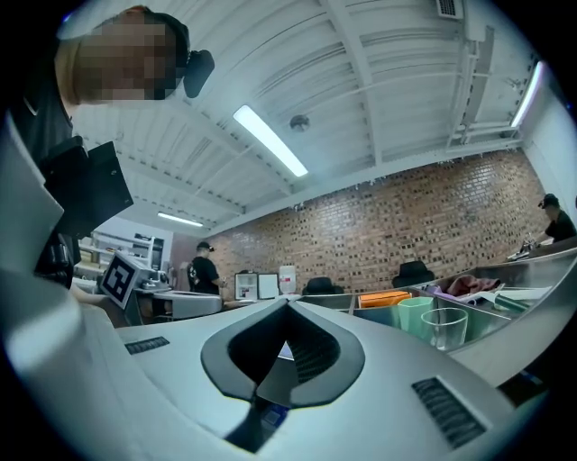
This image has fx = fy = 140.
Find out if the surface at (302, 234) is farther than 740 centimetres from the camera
no

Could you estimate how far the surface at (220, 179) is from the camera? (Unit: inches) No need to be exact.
approx. 122 inches

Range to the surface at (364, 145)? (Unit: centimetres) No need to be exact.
approx. 217 centimetres

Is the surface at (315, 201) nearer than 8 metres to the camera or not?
yes

